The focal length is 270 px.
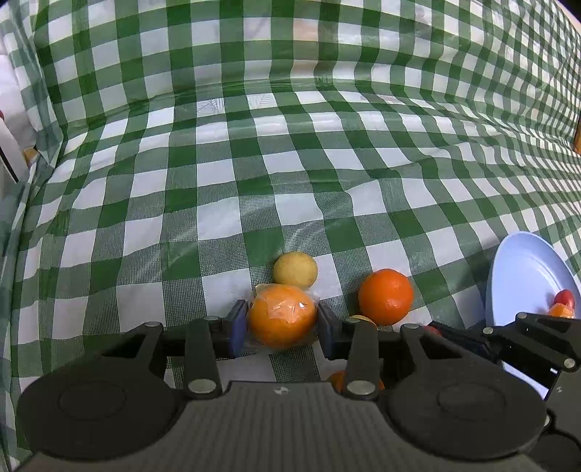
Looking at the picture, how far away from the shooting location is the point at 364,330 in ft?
0.308

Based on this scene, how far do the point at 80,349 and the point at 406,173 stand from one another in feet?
1.016

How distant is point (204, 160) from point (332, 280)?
0.507ft

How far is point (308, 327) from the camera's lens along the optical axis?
0.133m

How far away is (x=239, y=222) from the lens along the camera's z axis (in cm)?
19.5

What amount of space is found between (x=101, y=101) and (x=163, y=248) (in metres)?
0.235

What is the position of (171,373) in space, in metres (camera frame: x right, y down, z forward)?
(-0.064, 0.076, 0.134)

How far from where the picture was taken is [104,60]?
20.8 cm

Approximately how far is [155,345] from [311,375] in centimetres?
10.5

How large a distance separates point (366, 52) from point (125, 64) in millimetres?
311

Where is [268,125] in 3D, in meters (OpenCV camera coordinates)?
(-0.015, -0.121, 0.263)

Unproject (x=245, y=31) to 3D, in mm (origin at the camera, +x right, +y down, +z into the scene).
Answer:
(-44, -249, 244)

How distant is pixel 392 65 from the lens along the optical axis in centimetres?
31.1

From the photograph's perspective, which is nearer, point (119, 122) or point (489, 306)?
point (489, 306)

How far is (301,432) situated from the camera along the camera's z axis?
0.045 m

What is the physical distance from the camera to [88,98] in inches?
9.10

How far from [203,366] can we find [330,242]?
0.146 meters

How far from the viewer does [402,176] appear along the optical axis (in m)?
0.237

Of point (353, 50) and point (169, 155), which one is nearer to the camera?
point (169, 155)

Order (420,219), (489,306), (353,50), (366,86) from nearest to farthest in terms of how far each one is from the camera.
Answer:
1. (489,306)
2. (420,219)
3. (353,50)
4. (366,86)

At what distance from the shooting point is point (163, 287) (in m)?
0.165

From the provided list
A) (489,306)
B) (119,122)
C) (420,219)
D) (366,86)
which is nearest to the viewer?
(489,306)

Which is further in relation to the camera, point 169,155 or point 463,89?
point 463,89
